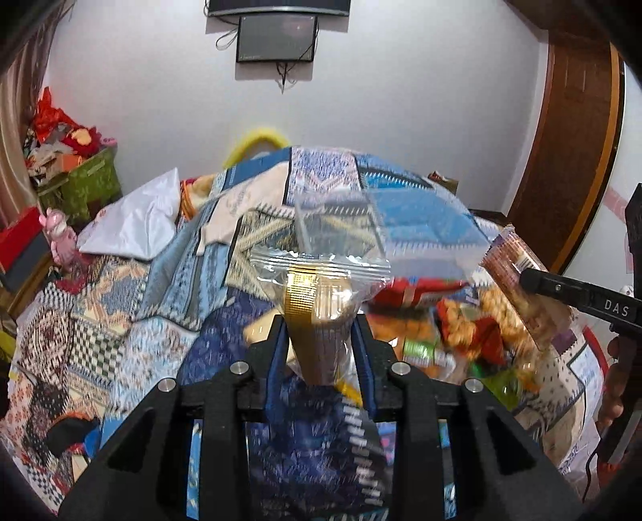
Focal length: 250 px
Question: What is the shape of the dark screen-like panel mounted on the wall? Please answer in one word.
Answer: Rectangular

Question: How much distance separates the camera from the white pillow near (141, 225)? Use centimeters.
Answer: 62.0 cm.

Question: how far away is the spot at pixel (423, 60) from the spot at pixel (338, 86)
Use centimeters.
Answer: 57.2 cm.

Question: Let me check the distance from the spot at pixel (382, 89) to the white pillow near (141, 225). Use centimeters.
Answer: 137.0 cm.

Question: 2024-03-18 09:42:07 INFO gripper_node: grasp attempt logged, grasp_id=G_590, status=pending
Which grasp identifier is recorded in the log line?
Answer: Grasp identifier G_590

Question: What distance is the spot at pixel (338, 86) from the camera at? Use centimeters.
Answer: 111.9 cm.

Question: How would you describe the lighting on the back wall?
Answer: The back wall is fairly evenly lit, with soft shading towards its edges.

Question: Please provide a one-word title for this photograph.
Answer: Bedroom

